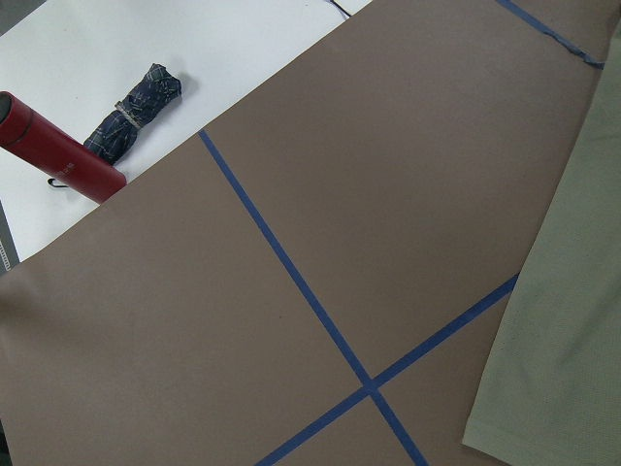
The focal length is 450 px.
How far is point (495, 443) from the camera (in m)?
0.397
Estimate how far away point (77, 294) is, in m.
0.581
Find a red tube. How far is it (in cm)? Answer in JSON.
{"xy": [52, 147], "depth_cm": 64.6}
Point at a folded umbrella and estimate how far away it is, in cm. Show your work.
Location: (131, 111)
Endpoints: (119, 101), (145, 125)
Span in pixels = sqrt((145 - 119)^2 + (125 - 101)^2) = 35 px
Real span ≈ 6.0 cm
Distance = focal length * real span / span in pixels = 450 * 6.0 / 35 = 77.1 cm
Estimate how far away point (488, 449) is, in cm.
39.6
